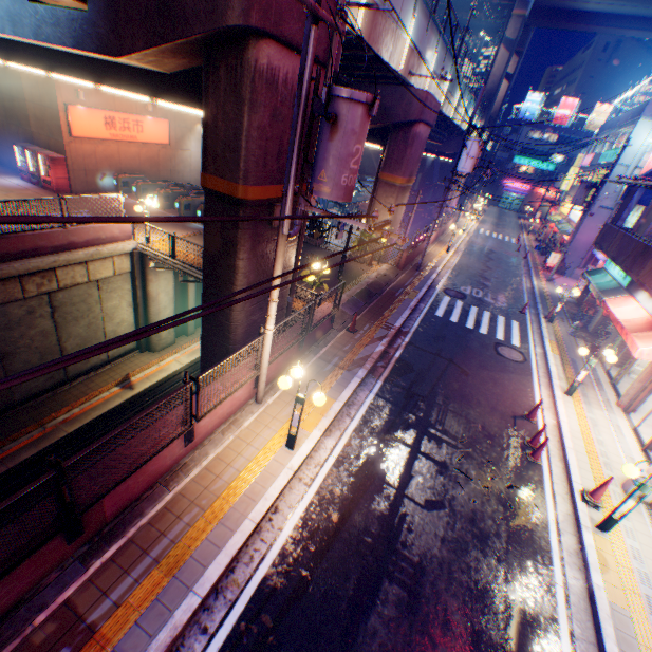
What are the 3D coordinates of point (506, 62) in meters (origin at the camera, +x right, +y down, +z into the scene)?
(21.16, -30.79, 39.37)

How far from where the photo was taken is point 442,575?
6530 mm

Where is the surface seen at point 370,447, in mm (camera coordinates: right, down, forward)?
(1166, 3180, 8865)

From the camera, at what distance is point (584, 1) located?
122ft

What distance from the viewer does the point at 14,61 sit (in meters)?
11.1

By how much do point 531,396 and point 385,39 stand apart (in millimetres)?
14285

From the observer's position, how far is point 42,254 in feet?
42.8

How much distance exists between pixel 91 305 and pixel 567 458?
1916 centimetres

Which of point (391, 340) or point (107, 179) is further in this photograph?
point (107, 179)

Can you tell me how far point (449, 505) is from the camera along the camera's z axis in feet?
25.8

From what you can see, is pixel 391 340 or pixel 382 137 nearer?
pixel 391 340

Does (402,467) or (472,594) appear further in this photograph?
(402,467)

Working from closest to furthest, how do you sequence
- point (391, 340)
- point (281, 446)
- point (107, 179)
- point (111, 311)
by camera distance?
point (281, 446) → point (391, 340) → point (111, 311) → point (107, 179)

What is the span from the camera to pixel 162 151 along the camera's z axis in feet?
79.9

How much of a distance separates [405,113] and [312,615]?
66.6 ft

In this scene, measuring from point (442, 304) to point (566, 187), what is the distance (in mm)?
32891

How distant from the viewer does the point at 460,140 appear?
43.6 metres

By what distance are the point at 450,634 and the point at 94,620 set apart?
5.59 metres

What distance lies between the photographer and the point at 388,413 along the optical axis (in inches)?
398

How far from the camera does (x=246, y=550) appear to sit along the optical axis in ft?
20.3

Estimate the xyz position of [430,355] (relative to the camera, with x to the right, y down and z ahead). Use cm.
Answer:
(419, 118, 1351)

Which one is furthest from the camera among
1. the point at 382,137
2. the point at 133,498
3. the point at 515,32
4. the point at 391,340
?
the point at 515,32

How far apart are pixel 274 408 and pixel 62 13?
1051 centimetres
